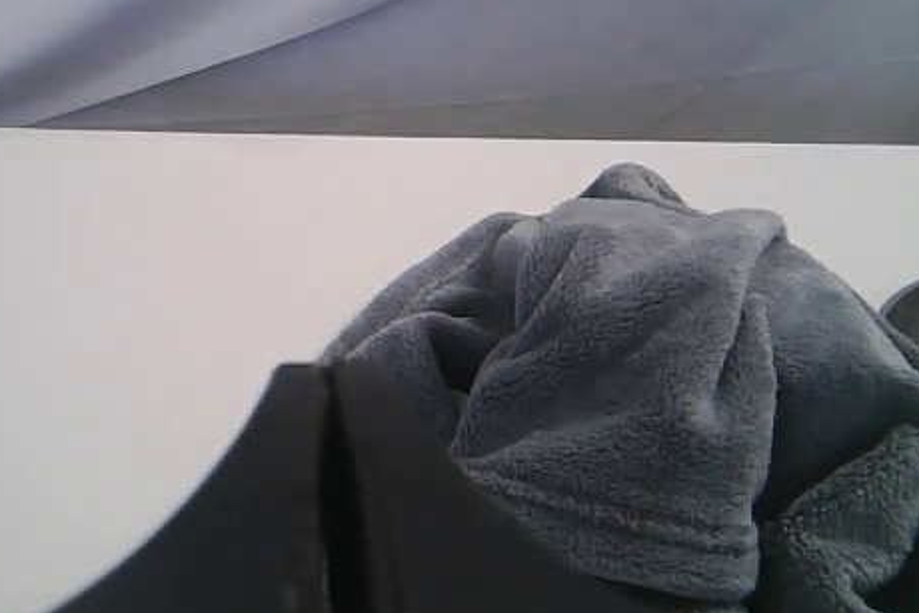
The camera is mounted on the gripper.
Is the towel @ (644, 378) right of the gripper or left of it? Use a full sentence.

Relative to the gripper, the towel @ (644, 378) is on the right.

What's the camera depth reading for the towel @ (644, 378), in cm? Use a full sentence.

From the look of it, the towel @ (644, 378) is 30.2cm from the camera.

